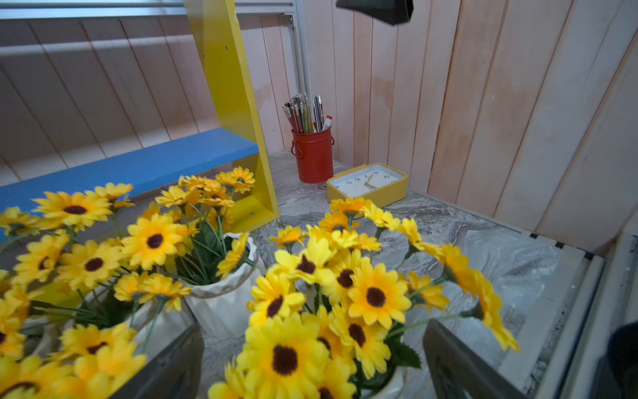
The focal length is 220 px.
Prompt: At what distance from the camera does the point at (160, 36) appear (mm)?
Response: 512 millimeters

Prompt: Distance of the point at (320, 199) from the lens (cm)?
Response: 47.7 centimeters

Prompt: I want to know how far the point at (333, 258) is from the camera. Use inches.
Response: 5.4 inches

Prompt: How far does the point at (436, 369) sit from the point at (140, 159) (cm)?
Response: 44.0 centimeters

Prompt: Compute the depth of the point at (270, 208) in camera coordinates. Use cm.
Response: 42.8 centimeters

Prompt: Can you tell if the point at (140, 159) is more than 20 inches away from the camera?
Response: no

